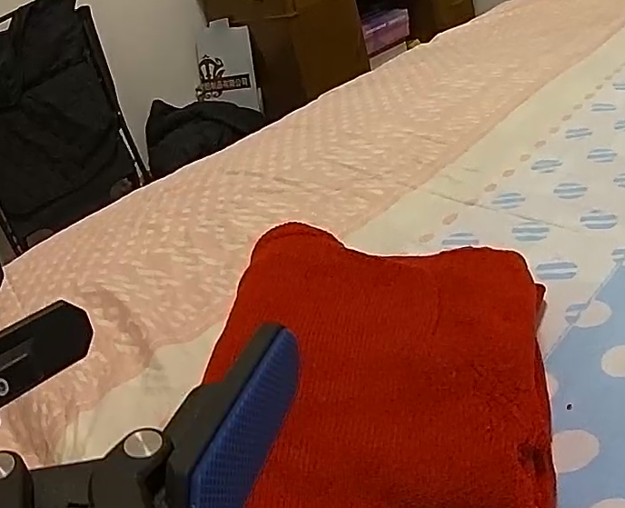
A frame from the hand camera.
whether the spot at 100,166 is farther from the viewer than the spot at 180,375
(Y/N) Y.
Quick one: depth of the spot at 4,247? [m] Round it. Close to 1.7 metres.
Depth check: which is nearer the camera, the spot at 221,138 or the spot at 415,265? The spot at 415,265, it seems.
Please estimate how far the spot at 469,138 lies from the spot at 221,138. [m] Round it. Around 1.3 metres, point to point.
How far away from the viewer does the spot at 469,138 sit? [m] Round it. Depth: 0.6 metres.
